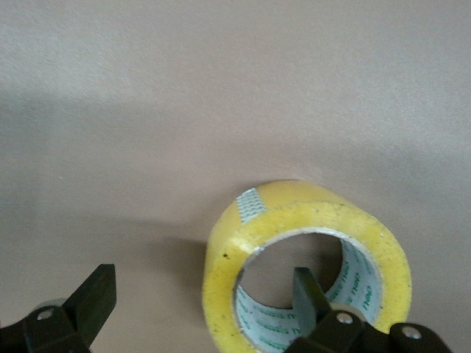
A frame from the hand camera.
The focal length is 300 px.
- Quick one: in the hand's frame, is the tape up or down from the tool line, and how far (inches)? A rough figure will do.
- 2 inches up
- Report the depth value at the tape. [inches] A rough figure will do.
- approximately 6 inches
